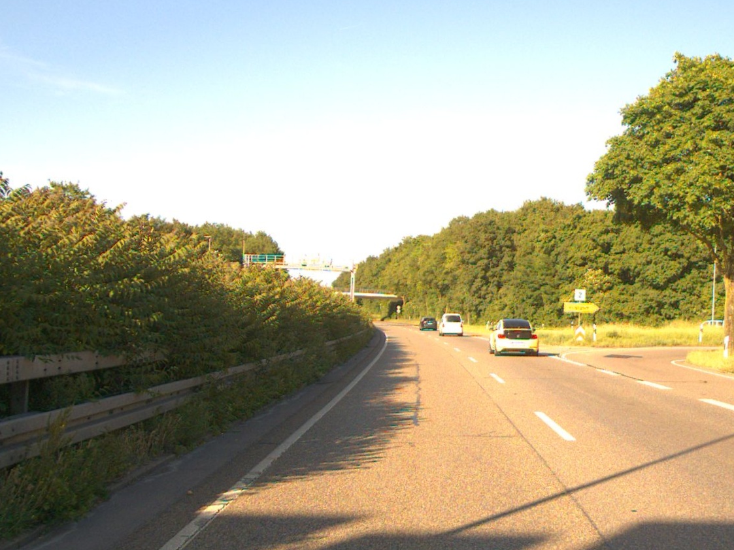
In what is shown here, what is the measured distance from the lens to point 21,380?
8.39 metres

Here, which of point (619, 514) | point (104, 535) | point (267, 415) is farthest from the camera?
point (267, 415)

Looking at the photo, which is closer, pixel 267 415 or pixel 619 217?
pixel 267 415

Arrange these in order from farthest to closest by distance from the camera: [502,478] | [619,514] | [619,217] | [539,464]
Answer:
[619,217]
[539,464]
[502,478]
[619,514]

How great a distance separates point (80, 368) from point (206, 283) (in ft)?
14.3

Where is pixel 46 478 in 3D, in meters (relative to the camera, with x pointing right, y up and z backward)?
(-2.29, -1.40, -7.82)

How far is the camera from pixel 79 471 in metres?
8.73

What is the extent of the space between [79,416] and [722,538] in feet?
17.3

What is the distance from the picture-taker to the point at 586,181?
1731 inches

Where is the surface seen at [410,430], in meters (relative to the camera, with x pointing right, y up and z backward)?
(0.60, -2.06, -14.65)

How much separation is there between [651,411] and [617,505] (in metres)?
9.34

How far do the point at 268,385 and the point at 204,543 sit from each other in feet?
34.4

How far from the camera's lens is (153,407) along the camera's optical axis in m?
11.7

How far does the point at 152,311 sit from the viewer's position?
11076 millimetres

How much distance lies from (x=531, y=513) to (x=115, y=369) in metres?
4.65

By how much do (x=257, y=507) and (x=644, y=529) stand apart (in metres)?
3.13

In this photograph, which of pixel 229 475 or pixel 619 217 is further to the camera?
pixel 619 217

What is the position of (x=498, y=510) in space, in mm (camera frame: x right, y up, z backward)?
(1074, -1839, -8540)

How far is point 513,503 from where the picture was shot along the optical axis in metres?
8.93

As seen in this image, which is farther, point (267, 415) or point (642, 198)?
point (642, 198)

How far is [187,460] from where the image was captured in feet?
38.4

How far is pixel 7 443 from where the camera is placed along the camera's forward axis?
25.0ft

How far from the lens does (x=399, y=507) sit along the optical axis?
8713 millimetres
